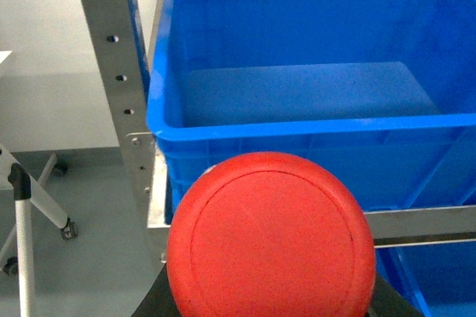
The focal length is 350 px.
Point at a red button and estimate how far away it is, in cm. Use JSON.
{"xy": [270, 247], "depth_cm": 6.3}
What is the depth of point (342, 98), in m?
0.55
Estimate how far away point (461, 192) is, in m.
0.38
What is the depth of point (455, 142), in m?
0.31
